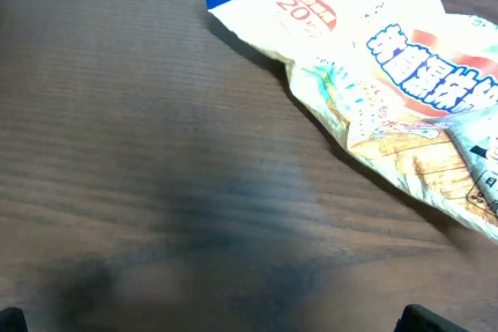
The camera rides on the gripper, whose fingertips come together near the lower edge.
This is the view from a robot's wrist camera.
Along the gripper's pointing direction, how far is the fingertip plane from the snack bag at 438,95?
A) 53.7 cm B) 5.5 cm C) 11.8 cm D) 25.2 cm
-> C
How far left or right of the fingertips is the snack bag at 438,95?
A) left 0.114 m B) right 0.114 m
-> B
